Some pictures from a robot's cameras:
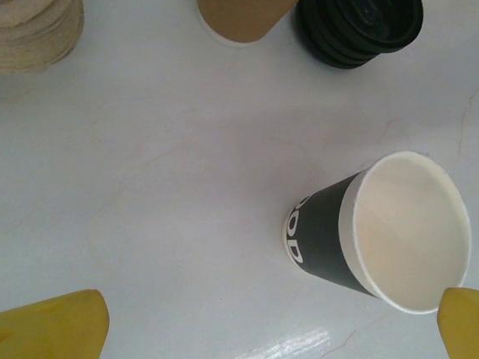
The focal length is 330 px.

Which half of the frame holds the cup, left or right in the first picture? right
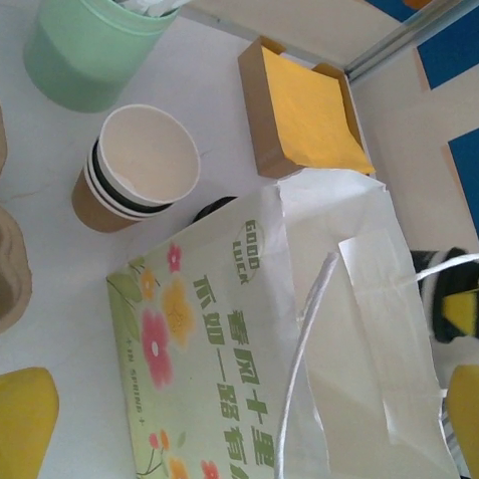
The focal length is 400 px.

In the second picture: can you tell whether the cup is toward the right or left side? left
